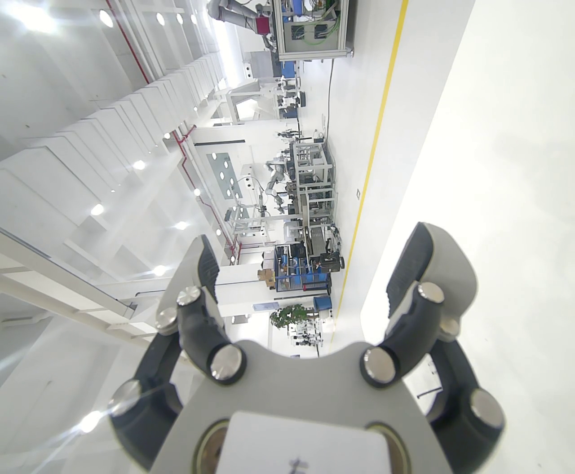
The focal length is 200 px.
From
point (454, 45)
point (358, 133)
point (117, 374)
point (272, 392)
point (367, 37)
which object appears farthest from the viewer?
point (117, 374)

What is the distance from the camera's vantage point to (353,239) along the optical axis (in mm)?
3285

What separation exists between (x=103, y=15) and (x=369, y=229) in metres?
5.709

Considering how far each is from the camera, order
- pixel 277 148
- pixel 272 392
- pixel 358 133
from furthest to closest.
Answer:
pixel 277 148
pixel 358 133
pixel 272 392

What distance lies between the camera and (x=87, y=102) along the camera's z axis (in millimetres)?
3293

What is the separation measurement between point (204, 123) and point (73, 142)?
12.975ft

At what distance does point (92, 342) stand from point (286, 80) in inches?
296.43

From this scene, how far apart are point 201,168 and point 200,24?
142.61 inches

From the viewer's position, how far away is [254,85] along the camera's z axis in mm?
5650

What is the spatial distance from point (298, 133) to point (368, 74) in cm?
408.9

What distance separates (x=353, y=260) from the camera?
3444mm

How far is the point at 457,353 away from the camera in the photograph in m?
0.070

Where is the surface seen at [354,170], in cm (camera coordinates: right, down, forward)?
(72.8, -74.6, 292.9)

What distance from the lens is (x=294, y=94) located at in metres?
5.806

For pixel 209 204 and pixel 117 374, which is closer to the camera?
pixel 117 374

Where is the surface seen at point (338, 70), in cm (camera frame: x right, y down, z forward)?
(53.4, -238.5, 314.0)

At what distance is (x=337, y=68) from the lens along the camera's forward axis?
317.9 cm

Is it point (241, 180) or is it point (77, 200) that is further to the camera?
point (241, 180)

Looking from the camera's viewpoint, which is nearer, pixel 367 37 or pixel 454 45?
pixel 454 45

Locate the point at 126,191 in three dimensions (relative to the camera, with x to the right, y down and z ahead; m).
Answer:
(-3.511, -0.596, 3.933)

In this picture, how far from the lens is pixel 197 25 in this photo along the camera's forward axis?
511.3 cm

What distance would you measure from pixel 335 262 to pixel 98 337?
16.707ft

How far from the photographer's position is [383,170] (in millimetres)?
2072
